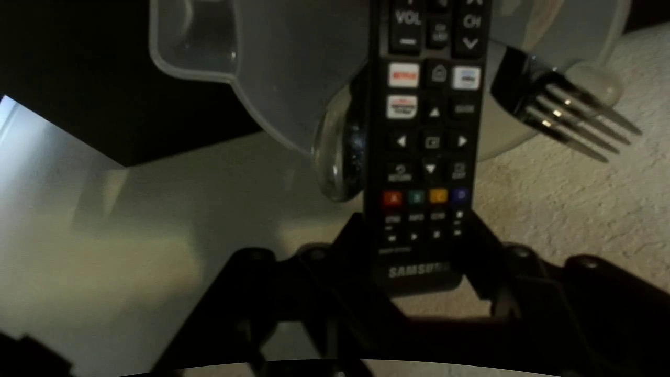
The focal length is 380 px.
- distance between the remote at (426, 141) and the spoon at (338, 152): 3.8 centimetres
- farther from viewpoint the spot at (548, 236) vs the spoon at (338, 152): The spot at (548, 236)
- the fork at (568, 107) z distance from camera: 14.8 centimetres
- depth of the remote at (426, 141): 13.5 centimetres
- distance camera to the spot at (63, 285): 37.4 centimetres
